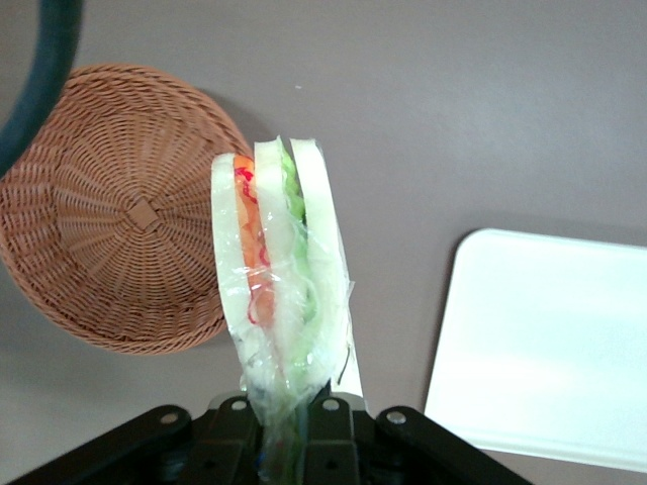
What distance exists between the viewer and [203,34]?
39.7cm

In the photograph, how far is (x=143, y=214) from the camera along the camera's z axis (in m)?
0.422

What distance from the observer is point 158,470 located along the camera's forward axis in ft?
0.343

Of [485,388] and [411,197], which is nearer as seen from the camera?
[411,197]

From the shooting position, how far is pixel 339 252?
15.2 centimetres

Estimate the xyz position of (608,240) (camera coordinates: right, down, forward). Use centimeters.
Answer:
(30.2, -0.7, 41.7)

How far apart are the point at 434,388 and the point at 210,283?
0.286 metres

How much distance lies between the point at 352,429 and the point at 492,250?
0.365m

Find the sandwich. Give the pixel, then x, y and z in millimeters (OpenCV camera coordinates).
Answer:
(278,274), at (-17, 10, 144)

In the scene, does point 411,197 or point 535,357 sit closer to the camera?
point 411,197

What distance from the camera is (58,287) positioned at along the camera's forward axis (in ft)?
1.407

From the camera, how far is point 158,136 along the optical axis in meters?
0.407

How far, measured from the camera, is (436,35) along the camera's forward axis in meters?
0.384

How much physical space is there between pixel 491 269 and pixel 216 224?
354 mm

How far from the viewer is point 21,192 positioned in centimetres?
40.9

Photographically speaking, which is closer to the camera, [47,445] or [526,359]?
[526,359]

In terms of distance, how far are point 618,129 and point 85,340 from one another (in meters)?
0.595

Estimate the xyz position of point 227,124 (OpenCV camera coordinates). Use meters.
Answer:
(-0.090, -0.113, 0.360)
